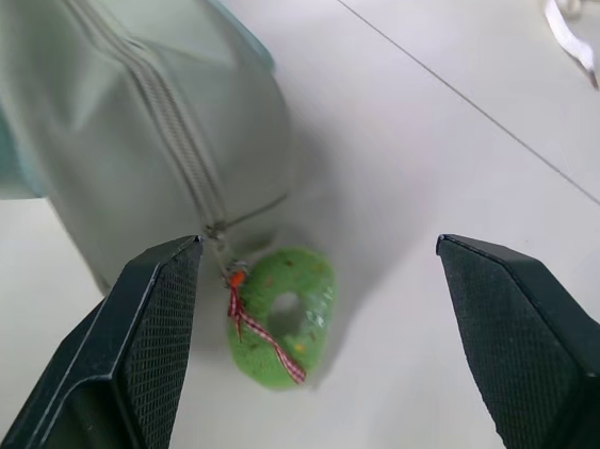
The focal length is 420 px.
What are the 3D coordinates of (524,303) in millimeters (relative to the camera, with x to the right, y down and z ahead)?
(37, 13, 70)

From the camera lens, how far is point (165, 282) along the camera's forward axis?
75mm

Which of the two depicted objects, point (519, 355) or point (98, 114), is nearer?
point (519, 355)

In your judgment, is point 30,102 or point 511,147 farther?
point 511,147

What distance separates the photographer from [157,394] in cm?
6.8

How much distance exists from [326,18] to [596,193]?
26.7 cm

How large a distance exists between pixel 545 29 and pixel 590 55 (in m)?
0.047

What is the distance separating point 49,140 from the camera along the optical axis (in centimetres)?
13.2

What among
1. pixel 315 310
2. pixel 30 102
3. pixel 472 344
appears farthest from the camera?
pixel 315 310

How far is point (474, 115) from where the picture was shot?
340mm

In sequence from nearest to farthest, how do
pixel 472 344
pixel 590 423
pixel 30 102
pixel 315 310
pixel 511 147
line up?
pixel 590 423 < pixel 472 344 < pixel 30 102 < pixel 315 310 < pixel 511 147

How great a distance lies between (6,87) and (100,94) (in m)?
0.028

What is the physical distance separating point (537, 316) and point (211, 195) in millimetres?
113

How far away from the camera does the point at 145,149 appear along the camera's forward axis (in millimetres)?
142

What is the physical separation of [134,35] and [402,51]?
0.931 ft

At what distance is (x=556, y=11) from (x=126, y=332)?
48.7 centimetres

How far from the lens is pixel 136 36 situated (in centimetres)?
14.9

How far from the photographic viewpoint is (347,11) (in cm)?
40.2

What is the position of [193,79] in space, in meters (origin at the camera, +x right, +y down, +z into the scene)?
(-0.038, -0.052, 0.148)

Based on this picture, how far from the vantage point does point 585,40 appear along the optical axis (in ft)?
1.271

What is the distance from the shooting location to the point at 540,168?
316 millimetres

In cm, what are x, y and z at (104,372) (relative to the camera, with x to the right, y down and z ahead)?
(-2.6, 2.0, 5.6)

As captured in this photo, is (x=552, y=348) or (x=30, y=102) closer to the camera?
(x=552, y=348)
